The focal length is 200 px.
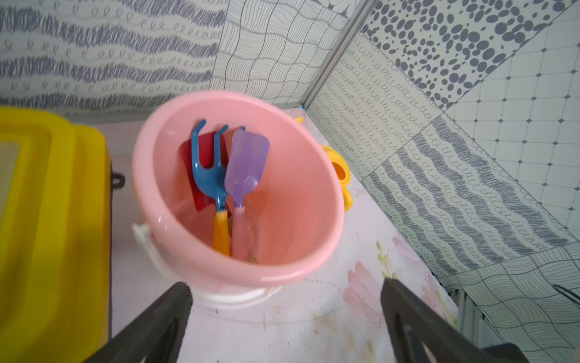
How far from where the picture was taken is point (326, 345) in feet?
1.058

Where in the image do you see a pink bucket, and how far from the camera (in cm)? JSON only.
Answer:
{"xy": [251, 273], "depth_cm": 14.8}

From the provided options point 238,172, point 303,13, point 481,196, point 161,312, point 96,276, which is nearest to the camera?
point 161,312

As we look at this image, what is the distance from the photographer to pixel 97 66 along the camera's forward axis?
1.019 ft

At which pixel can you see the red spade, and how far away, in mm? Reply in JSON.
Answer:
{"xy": [203, 148], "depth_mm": 257}

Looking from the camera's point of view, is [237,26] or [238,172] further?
[237,26]

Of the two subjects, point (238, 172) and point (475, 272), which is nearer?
point (238, 172)

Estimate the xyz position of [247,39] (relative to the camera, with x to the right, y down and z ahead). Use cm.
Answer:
(-8.1, -27.3, 43.1)

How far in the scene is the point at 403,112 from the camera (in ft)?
1.866

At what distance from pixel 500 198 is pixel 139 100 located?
32.05 inches

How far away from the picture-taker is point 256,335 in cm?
28.5

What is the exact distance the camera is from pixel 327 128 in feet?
2.477

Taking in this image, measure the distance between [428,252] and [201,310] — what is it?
65.2cm

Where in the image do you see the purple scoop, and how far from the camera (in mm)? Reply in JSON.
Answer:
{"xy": [247, 157], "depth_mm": 279}

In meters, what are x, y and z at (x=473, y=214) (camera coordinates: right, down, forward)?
(0.480, 0.092, 0.520)

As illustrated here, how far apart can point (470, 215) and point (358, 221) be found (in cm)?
29.0

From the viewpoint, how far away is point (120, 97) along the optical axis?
0.368 m

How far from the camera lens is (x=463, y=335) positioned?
482 mm

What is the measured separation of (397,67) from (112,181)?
0.655 m

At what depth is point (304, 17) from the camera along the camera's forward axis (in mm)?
480

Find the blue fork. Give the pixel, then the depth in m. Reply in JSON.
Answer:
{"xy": [210, 173], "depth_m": 0.259}
